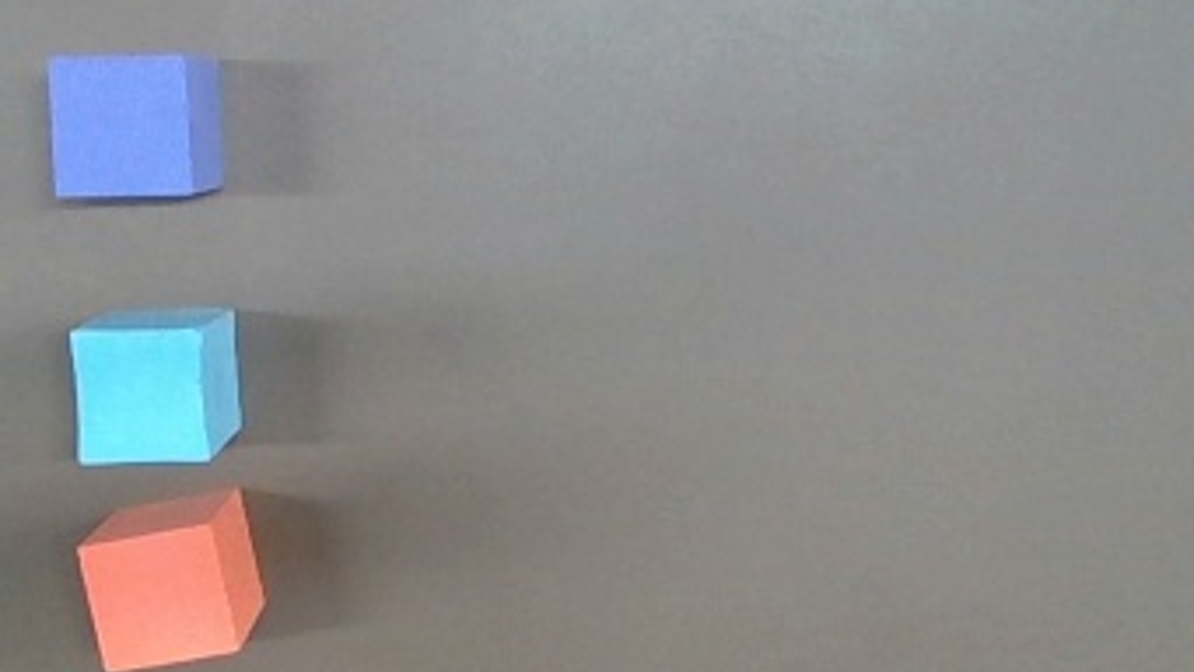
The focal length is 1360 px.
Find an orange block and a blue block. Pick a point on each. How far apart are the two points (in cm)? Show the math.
Orange block: at (173, 582), depth ≈ 59.9 cm
Blue block: at (159, 372), depth ≈ 58.7 cm
Difference in the image plane ≈ 9.4 cm
Depth difference = 59.9 - 58.7 = 1.2 cm
Distance = sqrt(difference in the image plane^2 + depth difference^2) = sqrt(9.4^2 + 1.2^2) = 9.5 cm
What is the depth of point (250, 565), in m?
0.650
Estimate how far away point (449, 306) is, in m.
0.649
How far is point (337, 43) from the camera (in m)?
0.633
